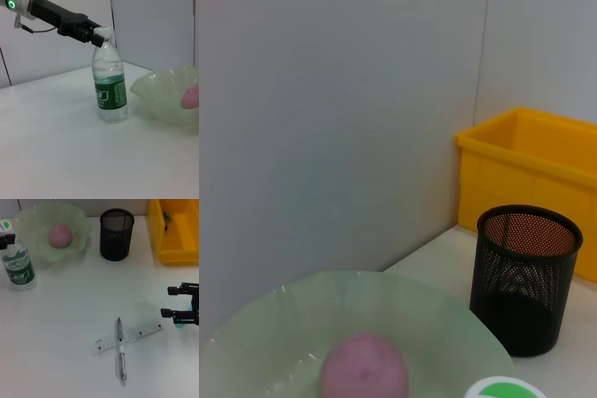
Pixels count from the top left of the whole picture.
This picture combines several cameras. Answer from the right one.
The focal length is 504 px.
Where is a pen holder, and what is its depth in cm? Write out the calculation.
Pixel: (524, 278)
Edges: (473, 268), (568, 292)
Size in pixels = √((568 − 473)² + (292 − 268)²) = 98 px
Physical size ≈ 7.8 cm
Distance from the camera = focal length × physical size / size in pixels = 504 × 7.8 / 98 = 40.1 cm
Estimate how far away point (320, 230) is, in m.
0.448
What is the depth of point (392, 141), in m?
0.480
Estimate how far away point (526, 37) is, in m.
0.597
